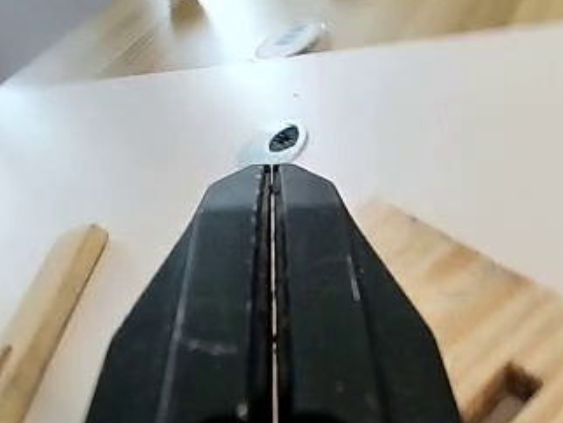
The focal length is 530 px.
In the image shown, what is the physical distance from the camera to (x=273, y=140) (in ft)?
1.374

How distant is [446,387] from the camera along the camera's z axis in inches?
2.41

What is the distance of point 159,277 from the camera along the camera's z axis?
0.069m

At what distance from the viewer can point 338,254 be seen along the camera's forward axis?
70mm

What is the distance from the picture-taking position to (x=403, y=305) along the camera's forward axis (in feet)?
0.216

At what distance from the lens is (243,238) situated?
73 mm

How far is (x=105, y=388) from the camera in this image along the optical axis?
6.2 centimetres

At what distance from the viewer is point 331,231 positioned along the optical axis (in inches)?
2.90

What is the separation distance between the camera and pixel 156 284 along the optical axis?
0.068 metres
